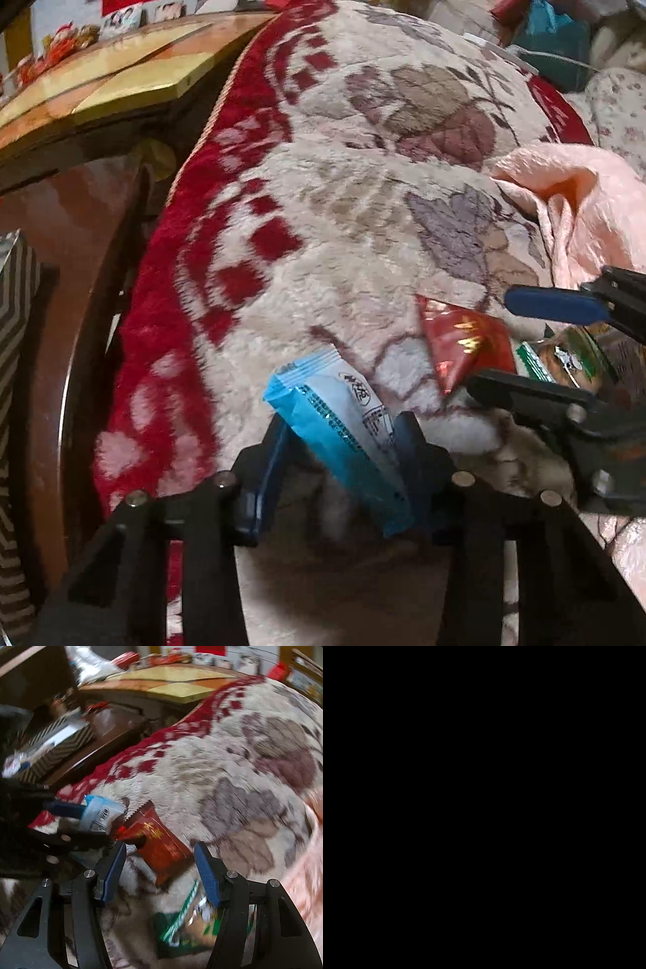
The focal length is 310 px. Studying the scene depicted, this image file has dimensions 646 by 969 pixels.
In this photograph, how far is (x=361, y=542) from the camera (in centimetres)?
10.3

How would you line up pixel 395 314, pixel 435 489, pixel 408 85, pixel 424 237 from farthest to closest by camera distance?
pixel 408 85 > pixel 424 237 > pixel 395 314 > pixel 435 489

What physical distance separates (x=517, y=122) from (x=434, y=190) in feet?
0.626

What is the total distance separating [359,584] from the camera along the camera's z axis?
95 millimetres

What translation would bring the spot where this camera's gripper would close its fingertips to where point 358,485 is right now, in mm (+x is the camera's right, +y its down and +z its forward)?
(5, 17, -25)

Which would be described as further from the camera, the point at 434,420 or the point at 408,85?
the point at 408,85

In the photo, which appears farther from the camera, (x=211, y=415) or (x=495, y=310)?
(x=495, y=310)

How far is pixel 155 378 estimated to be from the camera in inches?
5.26

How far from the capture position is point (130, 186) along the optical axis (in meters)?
0.170

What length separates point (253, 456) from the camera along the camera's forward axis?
8.9 cm

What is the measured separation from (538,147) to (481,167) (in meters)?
0.076

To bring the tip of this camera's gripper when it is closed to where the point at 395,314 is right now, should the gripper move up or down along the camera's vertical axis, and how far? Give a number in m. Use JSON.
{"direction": "up", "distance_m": 0.048}

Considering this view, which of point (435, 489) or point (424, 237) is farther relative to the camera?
point (424, 237)

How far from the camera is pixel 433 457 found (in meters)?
0.084

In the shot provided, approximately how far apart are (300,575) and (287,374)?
0.088 metres

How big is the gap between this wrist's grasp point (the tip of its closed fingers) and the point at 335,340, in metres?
0.040

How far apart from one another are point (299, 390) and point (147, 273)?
0.419 feet

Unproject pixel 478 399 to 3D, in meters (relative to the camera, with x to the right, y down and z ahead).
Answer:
(0.065, 0.032, 0.114)

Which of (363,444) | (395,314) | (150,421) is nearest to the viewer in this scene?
(363,444)

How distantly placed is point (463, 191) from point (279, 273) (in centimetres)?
17.7

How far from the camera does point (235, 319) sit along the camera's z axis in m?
0.148

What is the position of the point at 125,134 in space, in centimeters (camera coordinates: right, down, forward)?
(-27.4, -26.4, 29.6)

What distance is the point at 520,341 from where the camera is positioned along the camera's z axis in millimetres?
170

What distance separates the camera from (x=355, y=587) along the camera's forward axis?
94mm

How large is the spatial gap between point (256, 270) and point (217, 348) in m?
0.047

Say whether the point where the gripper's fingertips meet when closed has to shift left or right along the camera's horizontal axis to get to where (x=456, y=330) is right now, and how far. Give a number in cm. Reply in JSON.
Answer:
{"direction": "right", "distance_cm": 5.2}

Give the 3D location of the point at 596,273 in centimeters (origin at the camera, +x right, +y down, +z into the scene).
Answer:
(23.1, -4.8, 17.9)
